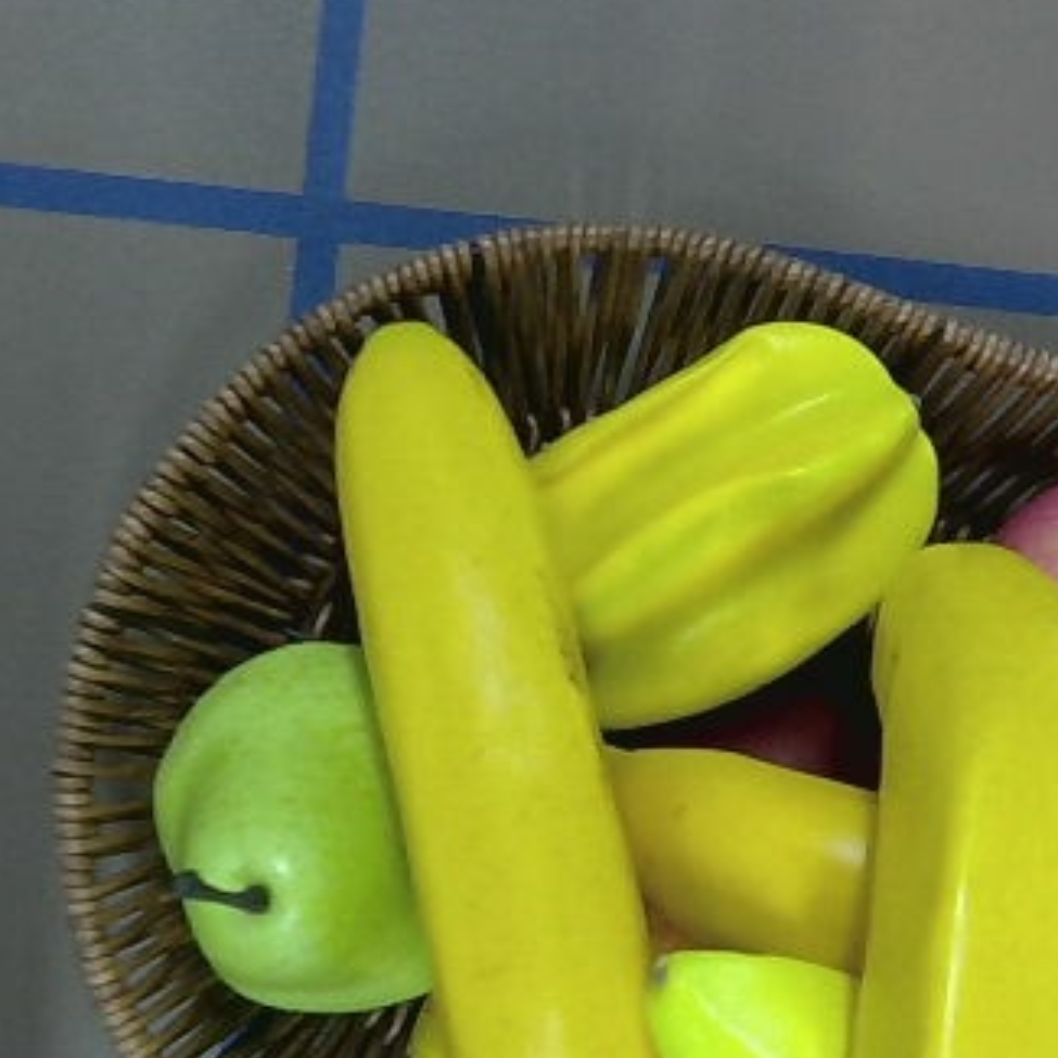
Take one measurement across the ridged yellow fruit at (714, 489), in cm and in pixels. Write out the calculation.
True span ≈ 6.2 cm
Edges: (655, 387), (811, 654)
Span in the image = sqrt((811 - 655)^2 + (654 - 387)^2) = 309 px
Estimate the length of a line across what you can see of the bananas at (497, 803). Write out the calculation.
True span ≈ 3.6 cm
Edges: (402, 818), (611, 787)
Span in the image = sqrt((611 - 402)^2 + (818 - 787)^2) = 211 px
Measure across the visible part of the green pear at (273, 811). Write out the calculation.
True span ≈ 6.9 cm
Edges: (240, 664), (319, 1013)
Span in the image = sqrt((319 - 240)^2 + (1013 - 664)^2) = 358 px
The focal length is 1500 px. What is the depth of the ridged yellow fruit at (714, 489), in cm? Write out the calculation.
Distance = focal length * true span / span in the image = 1500 * 6.2 / 309 = 30.1 cm
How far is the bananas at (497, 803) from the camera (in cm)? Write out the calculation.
Distance = focal length * true span / span in the image = 1500 * 3.6 / 211 = 25.6 cm
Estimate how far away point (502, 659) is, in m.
0.26
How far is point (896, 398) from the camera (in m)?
0.29
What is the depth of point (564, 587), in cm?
28.8
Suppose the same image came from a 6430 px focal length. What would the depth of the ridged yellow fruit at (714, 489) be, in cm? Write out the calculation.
Distance = focal length * true span / span in the image = 6430 * 6.2 / 309 = 129.0 cm
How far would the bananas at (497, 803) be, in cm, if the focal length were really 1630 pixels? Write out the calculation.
Distance = focal length * true span / span in the image = 1630 * 3.6 / 211 = 27.8 cm
